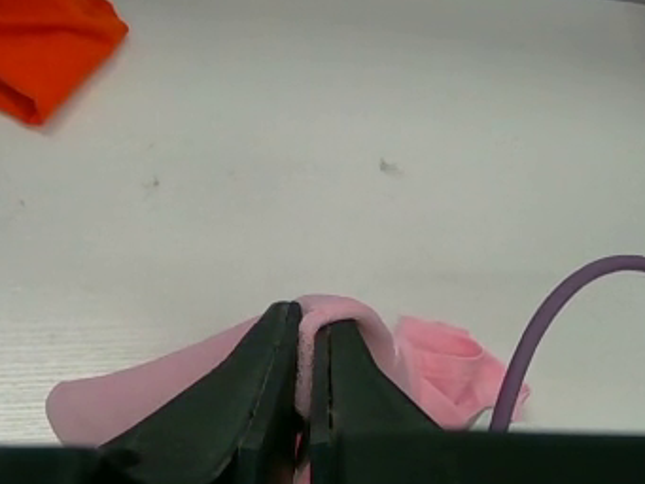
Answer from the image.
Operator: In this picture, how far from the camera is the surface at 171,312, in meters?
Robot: 0.509 meters
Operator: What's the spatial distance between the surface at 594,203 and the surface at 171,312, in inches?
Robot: 15.4 inches
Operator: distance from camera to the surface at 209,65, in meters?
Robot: 0.632 meters
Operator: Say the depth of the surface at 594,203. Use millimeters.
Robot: 664 millimeters
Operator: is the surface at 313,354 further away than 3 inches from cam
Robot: yep
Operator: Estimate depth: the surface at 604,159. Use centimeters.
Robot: 69.5 centimeters
